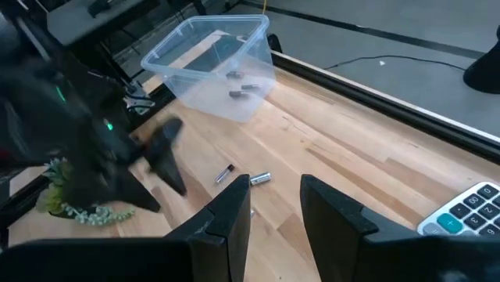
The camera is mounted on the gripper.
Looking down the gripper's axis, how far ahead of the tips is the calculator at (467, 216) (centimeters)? The fingertips would draw level with the calculator at (467, 216) after a forward move of 15.8 cm.
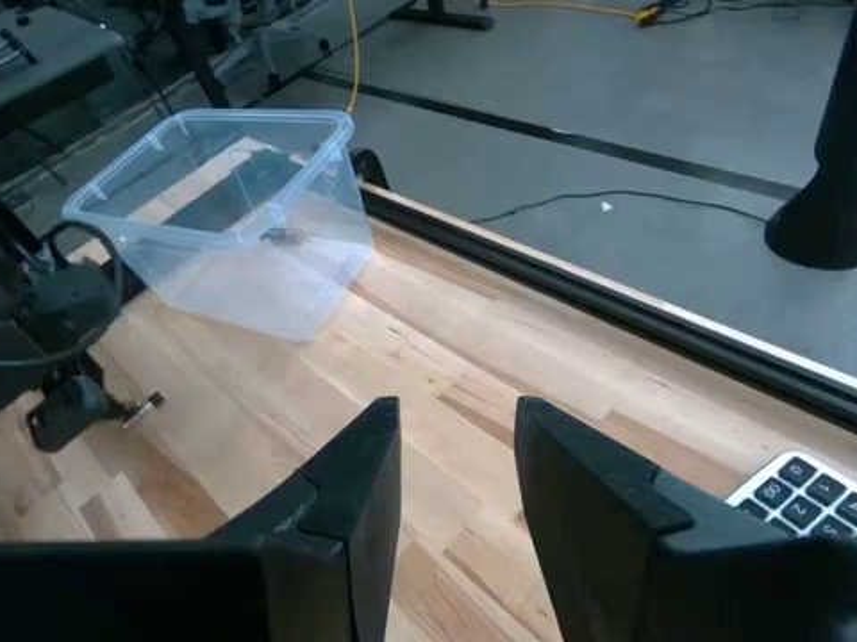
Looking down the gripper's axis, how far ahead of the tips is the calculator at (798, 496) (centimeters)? The fingertips would draw level with the calculator at (798, 496) after a forward move of 18.8 cm.
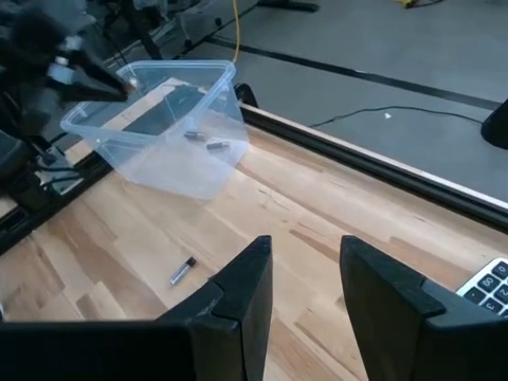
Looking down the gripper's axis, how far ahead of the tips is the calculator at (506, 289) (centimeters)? The fingertips would draw level with the calculator at (506, 289) after a forward move of 18.8 cm.
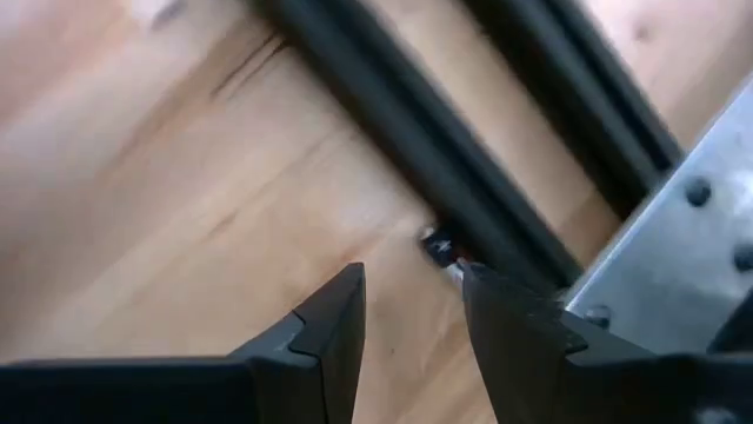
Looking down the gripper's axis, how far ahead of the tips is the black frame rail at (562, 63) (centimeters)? The fingertips would draw level with the black frame rail at (562, 63) after a forward move of 3.0 cm.
